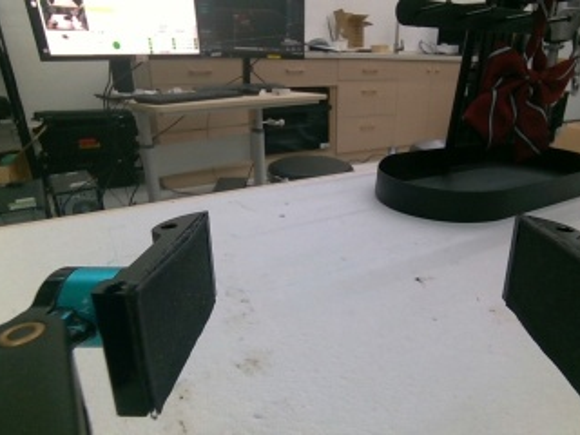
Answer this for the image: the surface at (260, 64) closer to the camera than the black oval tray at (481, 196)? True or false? False
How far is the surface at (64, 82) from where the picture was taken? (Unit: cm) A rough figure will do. 273 cm
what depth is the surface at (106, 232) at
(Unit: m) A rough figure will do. 0.36 m
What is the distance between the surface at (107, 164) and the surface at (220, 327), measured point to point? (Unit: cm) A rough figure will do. 246 cm
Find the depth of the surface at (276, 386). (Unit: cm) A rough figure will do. 18 cm
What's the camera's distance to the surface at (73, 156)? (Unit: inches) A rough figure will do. 94 in
